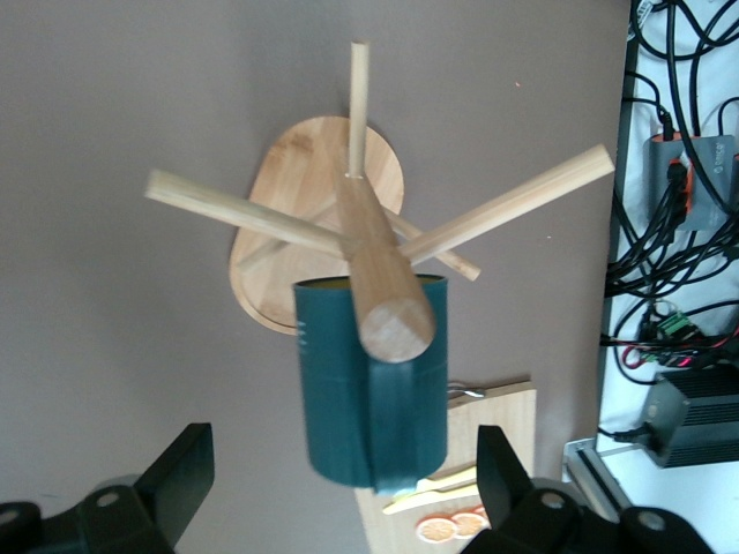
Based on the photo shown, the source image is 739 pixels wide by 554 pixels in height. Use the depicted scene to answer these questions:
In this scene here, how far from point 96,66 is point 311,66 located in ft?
0.545

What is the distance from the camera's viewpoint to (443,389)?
203 mm

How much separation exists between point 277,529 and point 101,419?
279mm

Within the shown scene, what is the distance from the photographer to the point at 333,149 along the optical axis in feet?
1.266

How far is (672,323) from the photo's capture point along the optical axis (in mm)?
530

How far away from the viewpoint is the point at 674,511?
72.4cm

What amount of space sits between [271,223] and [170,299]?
32.7 cm

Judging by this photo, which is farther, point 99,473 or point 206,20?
point 99,473

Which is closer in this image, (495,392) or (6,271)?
(6,271)

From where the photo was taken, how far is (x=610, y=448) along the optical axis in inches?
24.68

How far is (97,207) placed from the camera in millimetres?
392

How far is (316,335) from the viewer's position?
20.6cm

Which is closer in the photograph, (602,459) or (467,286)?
(467,286)

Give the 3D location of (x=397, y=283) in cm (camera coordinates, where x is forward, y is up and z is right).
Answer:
(14.5, 0.0, 0.8)

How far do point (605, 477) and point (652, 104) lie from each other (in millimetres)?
448

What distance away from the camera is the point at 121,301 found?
43.4 cm

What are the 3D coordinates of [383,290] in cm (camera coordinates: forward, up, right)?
(14.2, -0.3, 0.3)

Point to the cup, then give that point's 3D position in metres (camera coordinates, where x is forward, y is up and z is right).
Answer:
(372, 381), at (0.171, -0.038, 0.000)
